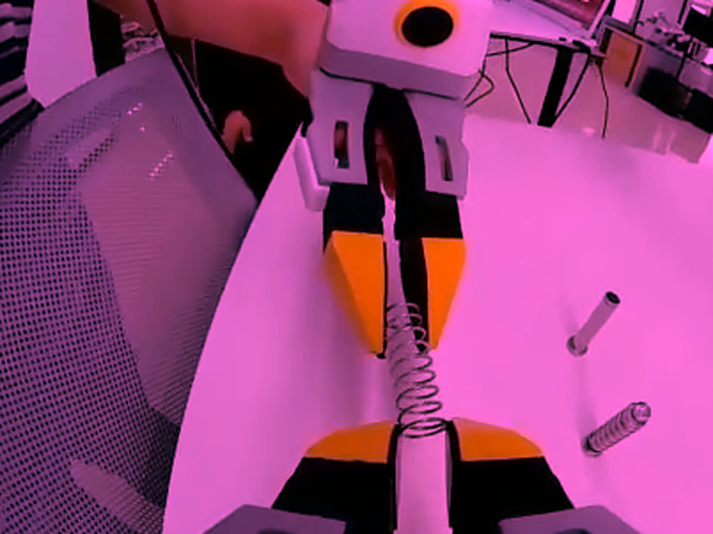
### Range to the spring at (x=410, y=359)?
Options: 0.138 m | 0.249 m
0.138 m

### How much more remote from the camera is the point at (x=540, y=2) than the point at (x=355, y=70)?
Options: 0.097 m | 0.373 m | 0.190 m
0.373 m

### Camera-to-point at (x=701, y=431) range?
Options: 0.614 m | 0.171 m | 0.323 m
0.171 m

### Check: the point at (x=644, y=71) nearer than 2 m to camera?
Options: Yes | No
No

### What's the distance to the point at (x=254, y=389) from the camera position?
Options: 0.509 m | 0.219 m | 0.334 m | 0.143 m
0.219 m

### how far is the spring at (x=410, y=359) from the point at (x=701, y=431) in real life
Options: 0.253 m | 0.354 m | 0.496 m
0.253 m

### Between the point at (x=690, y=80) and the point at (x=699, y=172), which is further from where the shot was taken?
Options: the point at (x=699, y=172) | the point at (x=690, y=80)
the point at (x=690, y=80)

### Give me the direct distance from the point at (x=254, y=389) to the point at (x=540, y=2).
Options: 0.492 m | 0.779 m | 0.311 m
0.779 m

